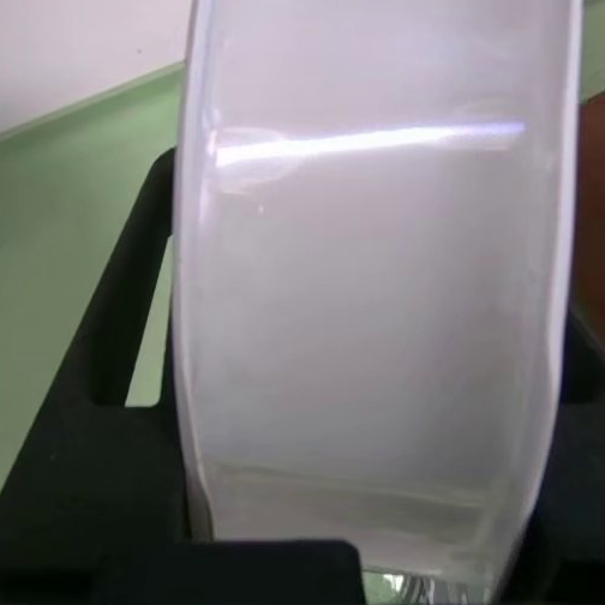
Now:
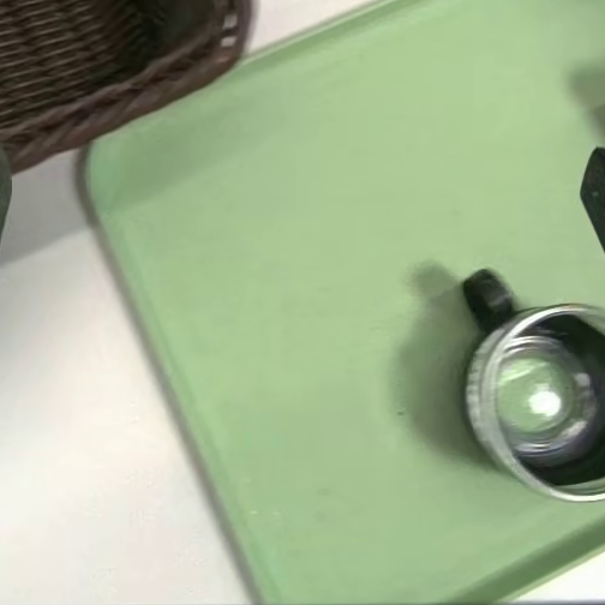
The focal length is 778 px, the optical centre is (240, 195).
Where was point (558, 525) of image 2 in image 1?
out of view
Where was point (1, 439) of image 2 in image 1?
out of view
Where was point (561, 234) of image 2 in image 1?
hidden
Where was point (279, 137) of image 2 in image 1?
[49, 229]
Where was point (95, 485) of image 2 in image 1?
out of view
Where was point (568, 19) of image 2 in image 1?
hidden
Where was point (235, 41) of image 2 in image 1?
out of view
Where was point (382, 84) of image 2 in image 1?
hidden
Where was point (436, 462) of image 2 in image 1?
out of view
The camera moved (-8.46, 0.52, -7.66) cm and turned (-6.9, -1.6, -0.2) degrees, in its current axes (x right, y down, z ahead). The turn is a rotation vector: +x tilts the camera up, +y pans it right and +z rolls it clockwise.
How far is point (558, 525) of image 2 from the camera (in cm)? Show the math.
Same point in image 1: out of view, so can't triangulate
Depth by eye ≈ 34.3 cm
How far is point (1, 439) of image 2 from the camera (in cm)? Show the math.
Same point in image 1: out of view, so can't triangulate
Depth by eye ≈ 35.1 cm
